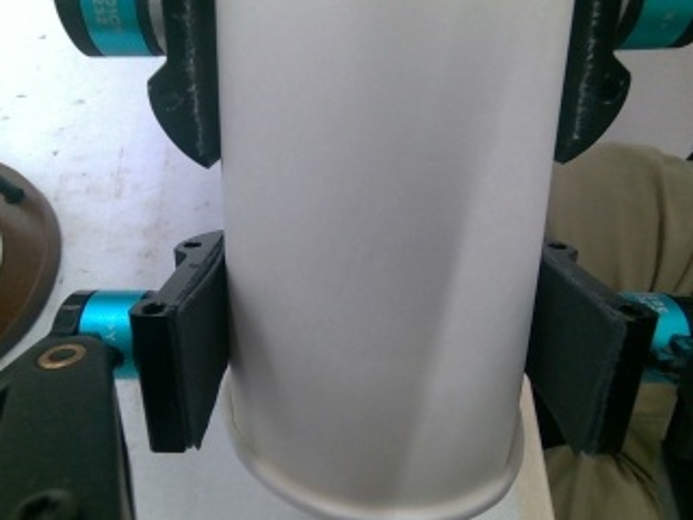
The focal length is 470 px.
**Question:** Which is nearer to the camera, would you say: the cup at [388, 248] or the point at [33, 24]?
(a) the cup at [388, 248]
(b) the point at [33, 24]
**Answer:** a

**Question:** The point at [72, 165] further away than the point at [668, 217]?
(a) No
(b) Yes
**Answer:** a

**Question:** Measure how far the cup at [388, 248] and the point at [176, 497] are from each other.
(a) 0.148 m
(b) 0.079 m
(c) 0.043 m
**Answer:** a

**Question:** Is the point at [176, 497] nearer to the camera than the point at [9, 196], or the other way round?
(a) the point at [9, 196]
(b) the point at [176, 497]
**Answer:** b

**Question:** I'd like to know how much farther the point at [122, 167] is than the point at [464, 336] from where the camera is.
(a) 0.250 m
(b) 0.149 m
**Answer:** b

